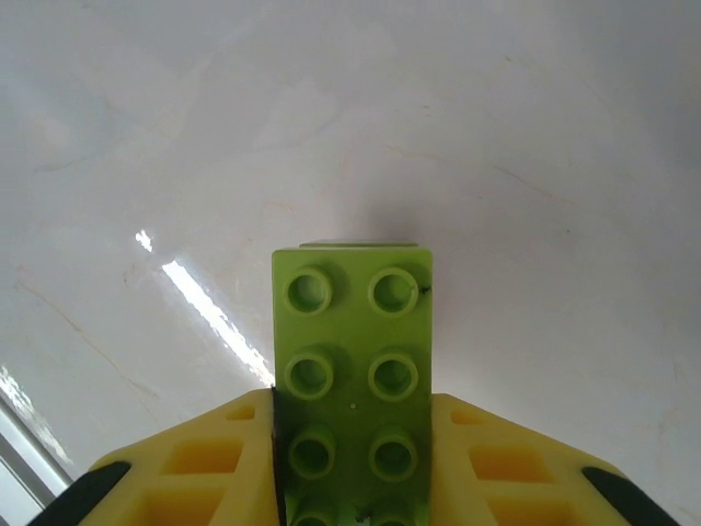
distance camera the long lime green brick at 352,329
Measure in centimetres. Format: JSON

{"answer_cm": 8.1}

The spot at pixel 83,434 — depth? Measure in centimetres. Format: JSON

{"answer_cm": 20.6}

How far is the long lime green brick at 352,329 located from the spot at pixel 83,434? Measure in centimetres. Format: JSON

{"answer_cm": 19.2}

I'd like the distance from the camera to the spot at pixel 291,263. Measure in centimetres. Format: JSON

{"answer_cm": 8.1}

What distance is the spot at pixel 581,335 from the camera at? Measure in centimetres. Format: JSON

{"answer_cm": 18.4}

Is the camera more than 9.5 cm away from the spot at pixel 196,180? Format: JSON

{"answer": true}

